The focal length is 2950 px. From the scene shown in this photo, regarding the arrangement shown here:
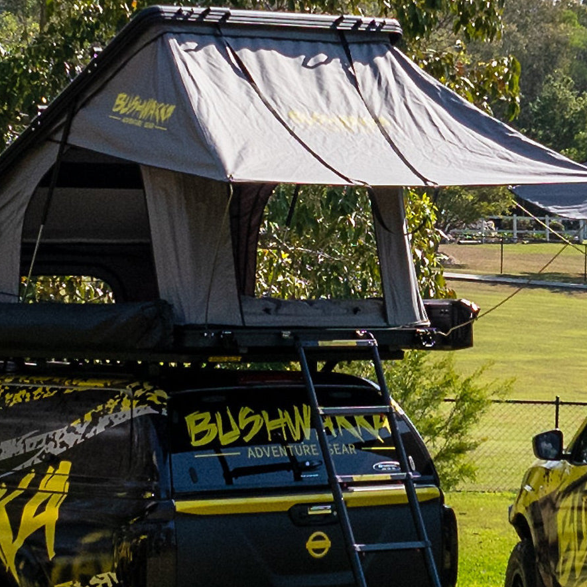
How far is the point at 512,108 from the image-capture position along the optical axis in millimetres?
28171

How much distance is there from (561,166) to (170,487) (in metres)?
3.13

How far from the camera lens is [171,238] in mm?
13769

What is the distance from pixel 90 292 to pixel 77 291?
1.46ft

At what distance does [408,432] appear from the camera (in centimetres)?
1332

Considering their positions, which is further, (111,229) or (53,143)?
(111,229)

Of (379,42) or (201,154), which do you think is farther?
(379,42)

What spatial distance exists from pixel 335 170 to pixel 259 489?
4.84ft

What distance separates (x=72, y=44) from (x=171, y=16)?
43.7ft

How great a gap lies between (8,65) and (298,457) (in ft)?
48.4

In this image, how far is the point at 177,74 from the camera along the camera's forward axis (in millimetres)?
13450

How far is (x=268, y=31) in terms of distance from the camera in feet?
48.1

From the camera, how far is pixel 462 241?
87.7 ft

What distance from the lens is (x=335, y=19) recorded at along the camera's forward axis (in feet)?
49.6

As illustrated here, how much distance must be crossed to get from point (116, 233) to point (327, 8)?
8936 mm

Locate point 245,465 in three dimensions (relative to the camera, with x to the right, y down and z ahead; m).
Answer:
(-0.20, 0.71, 12.12)

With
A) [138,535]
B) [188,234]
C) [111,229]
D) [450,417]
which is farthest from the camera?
[450,417]

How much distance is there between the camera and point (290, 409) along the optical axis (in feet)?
41.7

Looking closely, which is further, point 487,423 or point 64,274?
point 487,423

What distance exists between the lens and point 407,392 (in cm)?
3689

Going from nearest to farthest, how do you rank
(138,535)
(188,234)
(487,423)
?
1. (138,535)
2. (188,234)
3. (487,423)

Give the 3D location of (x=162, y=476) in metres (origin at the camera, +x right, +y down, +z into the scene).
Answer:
(-0.52, 0.72, 11.67)

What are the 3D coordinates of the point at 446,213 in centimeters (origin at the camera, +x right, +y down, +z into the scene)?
(335, -176, 6490)
